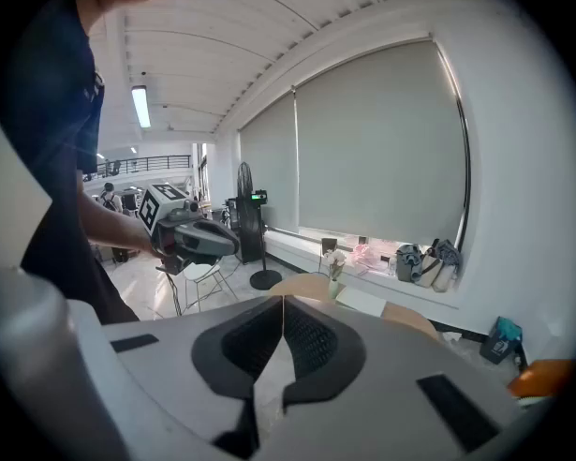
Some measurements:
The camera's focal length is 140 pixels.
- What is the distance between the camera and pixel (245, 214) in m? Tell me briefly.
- It's 2.01 meters away.
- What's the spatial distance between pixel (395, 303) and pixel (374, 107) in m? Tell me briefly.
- Straight line: 1.85 meters.
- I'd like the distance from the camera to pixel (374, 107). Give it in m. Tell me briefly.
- Maybe 0.97 meters.
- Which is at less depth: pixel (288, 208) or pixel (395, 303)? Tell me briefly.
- Pixel (395, 303).
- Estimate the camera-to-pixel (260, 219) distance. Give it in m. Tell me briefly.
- Maybe 1.62 meters.
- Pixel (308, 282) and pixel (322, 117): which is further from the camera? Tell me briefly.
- It would be pixel (322, 117).
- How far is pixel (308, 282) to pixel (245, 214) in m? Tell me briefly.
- Roughly 1.41 meters in a straight line.
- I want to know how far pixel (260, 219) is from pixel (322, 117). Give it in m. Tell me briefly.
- 1.43 meters or so.
